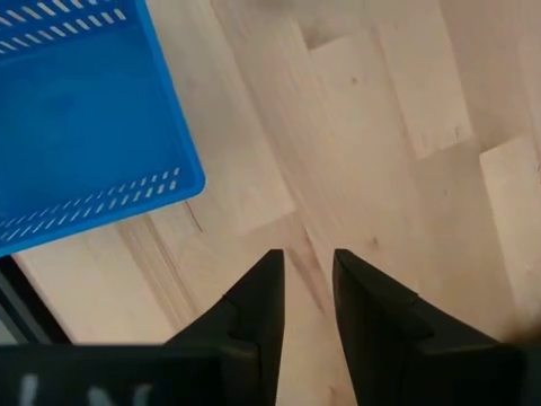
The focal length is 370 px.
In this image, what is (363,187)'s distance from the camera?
0.855 ft

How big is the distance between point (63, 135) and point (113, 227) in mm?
65

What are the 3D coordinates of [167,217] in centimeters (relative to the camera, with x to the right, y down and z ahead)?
(-7.0, 1.0, 25.0)

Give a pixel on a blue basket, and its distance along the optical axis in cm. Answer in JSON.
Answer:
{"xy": [44, 124], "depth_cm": 22.7}

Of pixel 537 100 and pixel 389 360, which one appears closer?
pixel 389 360

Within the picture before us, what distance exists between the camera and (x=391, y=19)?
9.28 inches

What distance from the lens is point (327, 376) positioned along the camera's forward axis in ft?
0.96

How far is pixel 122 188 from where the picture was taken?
235 millimetres

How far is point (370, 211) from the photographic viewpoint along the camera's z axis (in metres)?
0.27

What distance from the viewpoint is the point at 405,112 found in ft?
0.82

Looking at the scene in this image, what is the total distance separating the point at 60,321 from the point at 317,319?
0.609 feet

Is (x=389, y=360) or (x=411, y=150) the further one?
(x=411, y=150)

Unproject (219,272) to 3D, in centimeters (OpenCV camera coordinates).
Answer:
(-3.7, 5.0, 26.4)

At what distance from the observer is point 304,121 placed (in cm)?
24.5

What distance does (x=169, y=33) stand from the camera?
0.736 ft

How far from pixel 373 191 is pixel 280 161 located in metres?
0.07

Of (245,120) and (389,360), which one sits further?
(245,120)

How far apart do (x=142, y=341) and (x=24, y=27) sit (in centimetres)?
21.0
